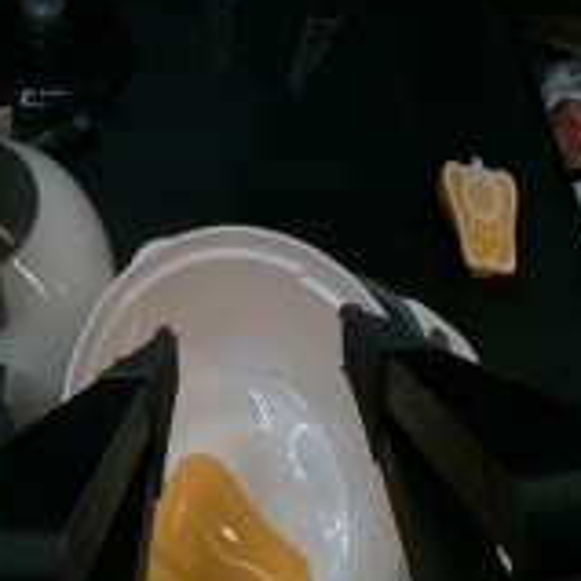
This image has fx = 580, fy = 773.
> how far between the surface at <239, 290> and the surface at <484, 45>
Answer in centimeters. Tell me briefly.
My estimate is 34.9 cm.
> Say the depth of the surface at <180, 506>. Answer in centimeters. Tell me briefly.
About 19.7 cm.
> Let me know the depth of the surface at <34, 396>. Answer in centimeters. Tell me briefly.
I'd estimate 20.9 cm.
> If I'm looking through this camera, how far away is the surface at <484, 45>? Answer in centimeters. Tell me briefly.
47.8 cm or so.
> Tell me how far into the scene the surface at <458, 305> sits, measured from the camera. Answer in centimeters. Tell me briefly.
Its depth is about 34.2 cm.
> Compute the depth of the surface at <38, 93> in camera coordinates. Answer in centimeters. Tell me briefly.
Roughly 33.0 cm.
> Figure out whether the surface at <133, 104> or the surface at <239, 290> is nearer the camera. Tell me briefly.
I'd say the surface at <239, 290>.
